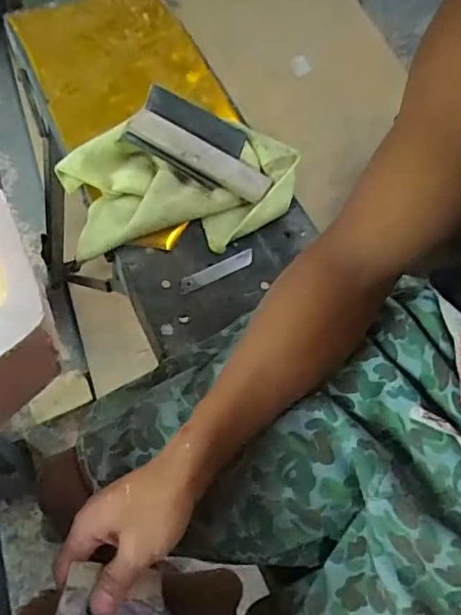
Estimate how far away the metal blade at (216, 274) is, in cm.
66.0
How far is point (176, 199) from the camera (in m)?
0.672
